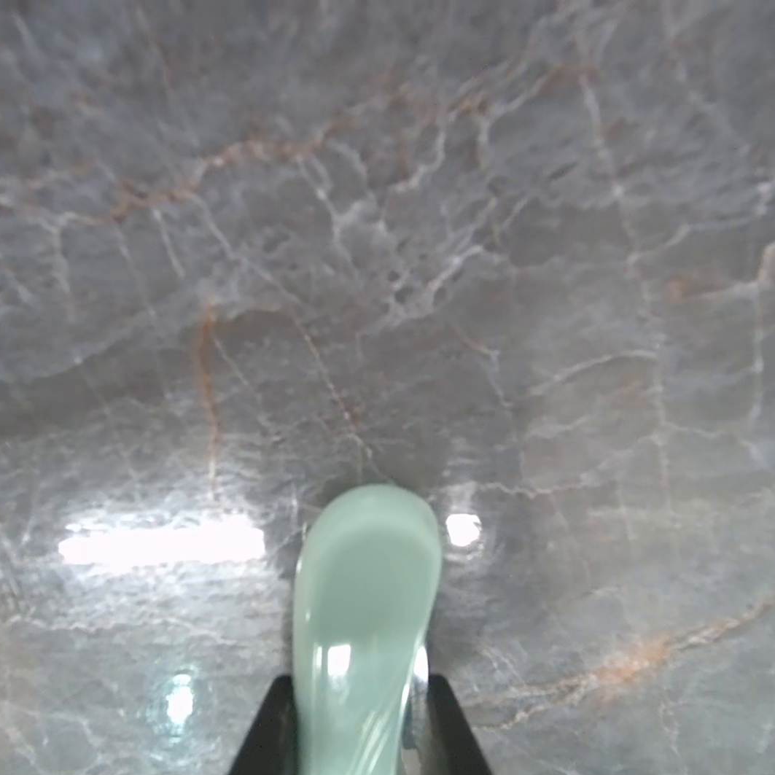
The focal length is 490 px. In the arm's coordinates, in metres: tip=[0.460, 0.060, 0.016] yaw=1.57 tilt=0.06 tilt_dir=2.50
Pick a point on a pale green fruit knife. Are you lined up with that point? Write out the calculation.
Pale green fruit knife: pixel (362, 605)
Where the gripper would land: (356, 706)
Offset right in the image ≈ 0.001 m
Offset up in the image ≈ 0.026 m
Image right, in the arm's axes = (cos(yaw), sin(yaw)) = (cos(1.57), sin(1.57)) = (0.001, 1.000)
Image up, in the arm's axes = (-sin(yaw), cos(yaw)) = (-1.000, 0.001)
Move = offset right × image right + offset up × image up = 0.001 × (0.001, 1.000) + 0.026 × (-1.000, 0.001) = (-0.026, 0.001) m
Goal = tip + move = (0.460, 0.060) + (-0.026, 0.001) = (0.434, 0.061) m
Length of the move = √((-0.026)² + 0.001²) = 0.026 m
Lined up (within 0.02 m)? 0.026 ≥ 0.02, so no
